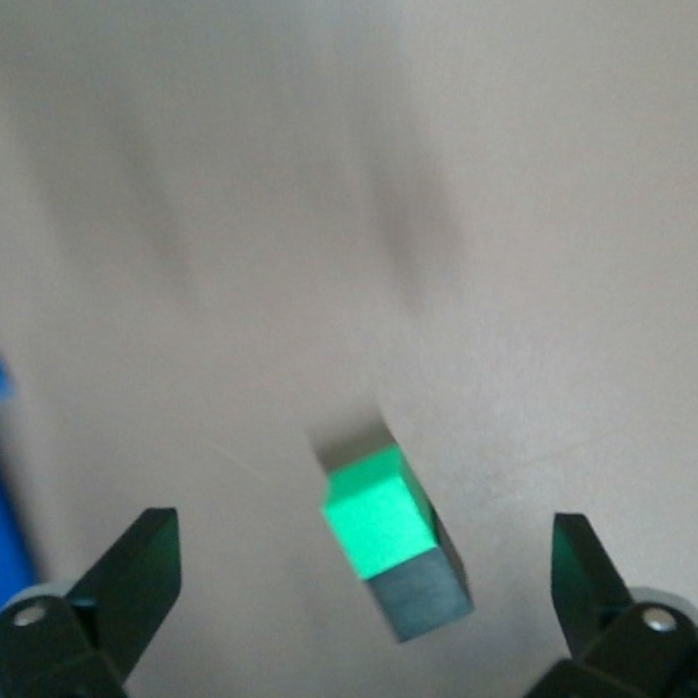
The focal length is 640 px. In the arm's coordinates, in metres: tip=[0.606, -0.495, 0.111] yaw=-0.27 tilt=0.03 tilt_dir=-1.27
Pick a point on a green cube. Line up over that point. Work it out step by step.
Green cube: at (377, 510)
Spot straight below the gripper: (380, 419)
Gap right in the picture ≈ -0.001 m
Gap up in the picture ≈ -0.028 m
Picture right, in the arm's axes = (cos(yaw), sin(yaw)) = (cos(-0.27), sin(-0.27)) = (0.964, -0.267)
Picture up, in the arm's axes = (-sin(yaw), cos(yaw)) = (0.267, 0.964)
Move = gap right × picture right + gap up × picture up = -0.001 × (0.964, -0.267) + (-0.028) × (0.267, 0.964) = (-0.008, -0.027) m
Target = tip + move = (0.606, -0.495) + (-0.008, -0.027) = (0.598, -0.522) m
Distance to move = √((-0.008)² + (-0.027)²) = 0.028 m
Lined up already (within 0.02 m)? 0.028 ≥ 0.02, so no
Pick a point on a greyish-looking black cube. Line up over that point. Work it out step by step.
Greyish-looking black cube: at (425, 589)
Spot straight below the gripper: (380, 419)
Gap right in the picture ≈ 0.018 m
Gap up in the picture ≈ -0.073 m
Picture right, in the arm's axes = (cos(yaw), sin(yaw)) = (cos(-0.27), sin(-0.27)) = (0.964, -0.267)
Picture up, in the arm's axes = (-sin(yaw), cos(yaw)) = (0.267, 0.964)
Move = gap right × picture right + gap up × picture up = 0.018 × (0.964, -0.267) + (-0.073) × (0.267, 0.964) = (-0.002, -0.075) m
Target = tip + move = (0.606, -0.495) + (-0.002, -0.075) = (0.604, -0.570) m
Distance to move = √((-0.002)² + (-0.075)²) = 0.075 m
Lined up already (within 0.02 m)? 0.075 ≥ 0.02, so no
